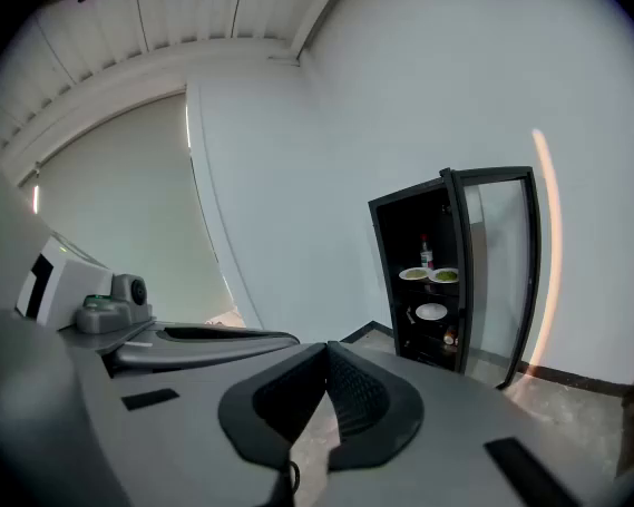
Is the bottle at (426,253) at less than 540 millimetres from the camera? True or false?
False

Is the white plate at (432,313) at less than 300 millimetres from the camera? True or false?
False

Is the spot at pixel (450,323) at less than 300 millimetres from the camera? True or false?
False

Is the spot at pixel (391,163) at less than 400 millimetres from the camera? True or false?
False

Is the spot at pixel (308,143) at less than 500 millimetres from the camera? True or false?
False

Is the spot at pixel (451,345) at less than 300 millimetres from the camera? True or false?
False

